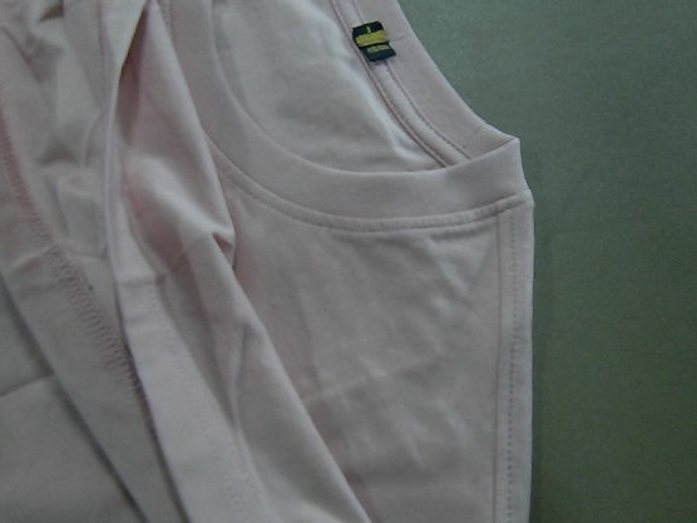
The z-distance from the camera to the spot at (351, 489) is 174mm.
The picture puts the spot at (435, 503) at a depth of 172mm.
The segment joining the spot at (502, 68) and the spot at (622, 454) has a length of 137mm.
Between the spot at (147, 506) and the spot at (252, 334), the distance is 56mm.
Along the camera's viewing axis, the spot at (622, 454) is 175mm out.
The picture puts the spot at (147, 506) at a depth of 168mm.
In camera coordinates, the spot at (252, 334) has a depth of 180mm.
The depth of the spot at (502, 68) is 212mm.
